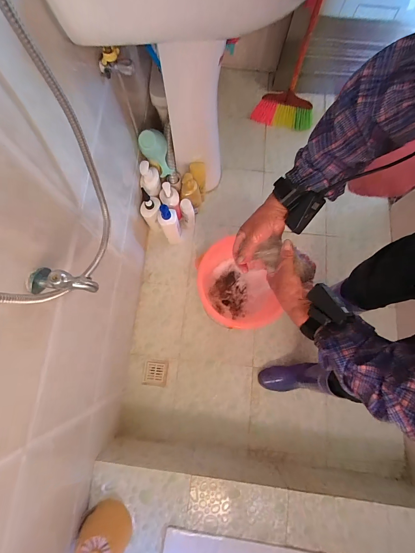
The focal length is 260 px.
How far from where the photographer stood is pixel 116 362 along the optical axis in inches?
39.40

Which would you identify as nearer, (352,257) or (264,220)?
(264,220)

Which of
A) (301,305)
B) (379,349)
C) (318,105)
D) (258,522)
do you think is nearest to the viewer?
(379,349)

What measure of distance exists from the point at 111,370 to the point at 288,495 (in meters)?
0.709

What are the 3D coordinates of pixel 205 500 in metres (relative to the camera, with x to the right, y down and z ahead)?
(-0.005, 0.668, 0.778)

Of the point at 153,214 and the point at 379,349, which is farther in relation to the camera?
the point at 153,214

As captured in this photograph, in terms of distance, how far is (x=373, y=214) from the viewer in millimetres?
1105

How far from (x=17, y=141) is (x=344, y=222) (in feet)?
3.698

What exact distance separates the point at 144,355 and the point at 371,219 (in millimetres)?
1101

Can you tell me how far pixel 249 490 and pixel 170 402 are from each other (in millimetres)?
385

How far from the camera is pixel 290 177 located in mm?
446

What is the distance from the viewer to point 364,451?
1012 mm

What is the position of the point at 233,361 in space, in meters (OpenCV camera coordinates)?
(0.106, 0.344, 1.058)

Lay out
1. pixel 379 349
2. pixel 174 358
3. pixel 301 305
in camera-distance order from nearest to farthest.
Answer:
pixel 379 349 → pixel 301 305 → pixel 174 358

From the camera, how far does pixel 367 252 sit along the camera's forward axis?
3.775 ft

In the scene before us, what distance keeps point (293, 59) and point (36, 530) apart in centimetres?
178.7

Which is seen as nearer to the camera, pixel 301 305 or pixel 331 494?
pixel 301 305

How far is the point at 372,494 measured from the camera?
37.76 inches

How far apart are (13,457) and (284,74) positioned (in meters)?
1.510

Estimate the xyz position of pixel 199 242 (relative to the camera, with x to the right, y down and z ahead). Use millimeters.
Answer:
(-35, -148, 1147)

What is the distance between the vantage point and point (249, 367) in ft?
3.452

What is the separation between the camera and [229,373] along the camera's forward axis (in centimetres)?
104.8

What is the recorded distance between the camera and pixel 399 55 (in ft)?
0.979
